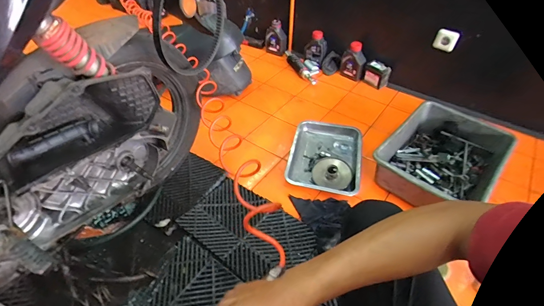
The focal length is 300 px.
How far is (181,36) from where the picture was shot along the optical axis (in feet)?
4.326

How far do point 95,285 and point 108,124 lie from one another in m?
0.435

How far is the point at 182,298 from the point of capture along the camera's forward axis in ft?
2.595

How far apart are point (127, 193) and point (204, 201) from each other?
0.911 ft

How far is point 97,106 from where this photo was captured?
2.219 ft

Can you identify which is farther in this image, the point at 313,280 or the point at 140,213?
the point at 140,213

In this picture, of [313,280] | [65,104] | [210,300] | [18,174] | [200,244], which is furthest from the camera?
[200,244]

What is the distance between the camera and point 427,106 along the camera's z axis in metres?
1.201

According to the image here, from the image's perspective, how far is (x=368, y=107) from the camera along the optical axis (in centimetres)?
141.8

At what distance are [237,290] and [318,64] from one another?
1.453 m

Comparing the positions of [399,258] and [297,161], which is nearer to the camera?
[399,258]

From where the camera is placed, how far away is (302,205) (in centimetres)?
100.1

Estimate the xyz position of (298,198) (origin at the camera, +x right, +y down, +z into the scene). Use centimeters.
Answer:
(9.3, 15.9, 103.9)

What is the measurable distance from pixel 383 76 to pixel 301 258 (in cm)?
107.7

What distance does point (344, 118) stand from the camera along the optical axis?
138.5 centimetres

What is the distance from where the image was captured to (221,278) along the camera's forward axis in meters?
0.828

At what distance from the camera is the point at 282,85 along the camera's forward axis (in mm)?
1518

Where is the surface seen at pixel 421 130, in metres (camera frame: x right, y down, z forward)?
(0.617, -0.091, 1.222)

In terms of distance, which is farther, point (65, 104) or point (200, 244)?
point (200, 244)

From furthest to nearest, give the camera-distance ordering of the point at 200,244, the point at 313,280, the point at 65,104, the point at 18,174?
1. the point at 200,244
2. the point at 65,104
3. the point at 18,174
4. the point at 313,280

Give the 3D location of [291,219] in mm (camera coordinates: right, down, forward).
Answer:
(64, 215, 961)

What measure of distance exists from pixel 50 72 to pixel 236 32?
889 mm

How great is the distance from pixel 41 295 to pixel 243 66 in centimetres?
111.7
